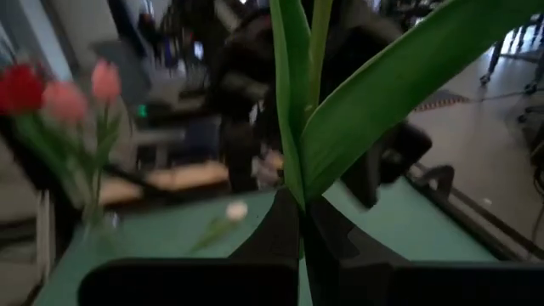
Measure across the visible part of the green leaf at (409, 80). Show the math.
Physical size ≈ 2.1 cm
Opposite edges: (384, 50), (423, 98)
Size in the image = sqrt((423 - 384)^2 + (98 - 50)^2) = 62 px
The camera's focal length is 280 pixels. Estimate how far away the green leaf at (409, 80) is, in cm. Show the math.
Depth = focal length * physical size / size in the image = 280 * 2.1 / 62 = 9.5 cm
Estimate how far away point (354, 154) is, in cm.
9.8
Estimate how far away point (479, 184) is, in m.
1.96
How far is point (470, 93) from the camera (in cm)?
346.7
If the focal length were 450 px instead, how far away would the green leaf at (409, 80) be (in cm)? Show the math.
Depth = focal length * physical size / size in the image = 450 * 2.1 / 62 = 15.2 cm
